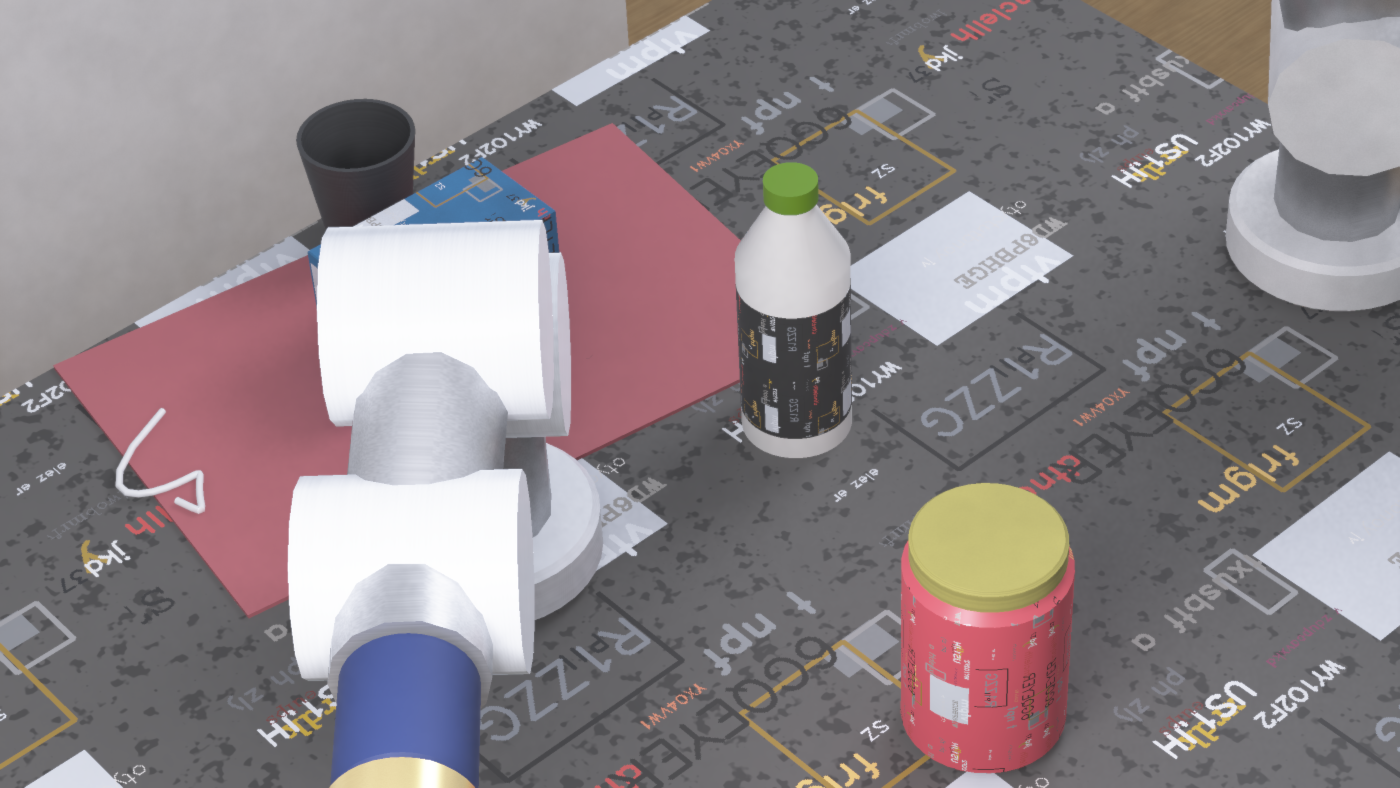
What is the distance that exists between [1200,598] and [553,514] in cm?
35.4

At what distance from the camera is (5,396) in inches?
71.91

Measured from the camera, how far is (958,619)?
1.503 metres

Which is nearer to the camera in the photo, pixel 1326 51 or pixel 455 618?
pixel 455 618

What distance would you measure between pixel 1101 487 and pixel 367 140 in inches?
20.06

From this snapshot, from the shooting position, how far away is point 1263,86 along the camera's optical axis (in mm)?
3233

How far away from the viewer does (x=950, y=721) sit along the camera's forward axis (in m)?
1.554

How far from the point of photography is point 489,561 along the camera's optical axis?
1.381 meters

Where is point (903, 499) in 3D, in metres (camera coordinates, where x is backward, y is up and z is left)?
(-1.731, -0.059, -0.115)

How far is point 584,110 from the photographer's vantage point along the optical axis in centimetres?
201.0

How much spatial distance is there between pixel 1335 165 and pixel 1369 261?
2.91 inches

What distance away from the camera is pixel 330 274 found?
144.0 centimetres

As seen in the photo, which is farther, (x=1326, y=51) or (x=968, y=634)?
(x=1326, y=51)

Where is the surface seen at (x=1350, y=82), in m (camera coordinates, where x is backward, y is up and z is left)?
(-1.730, 0.175, -0.366)

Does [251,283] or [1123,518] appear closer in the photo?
[1123,518]

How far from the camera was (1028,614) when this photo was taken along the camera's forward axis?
1503 millimetres

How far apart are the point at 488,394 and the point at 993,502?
0.268 m
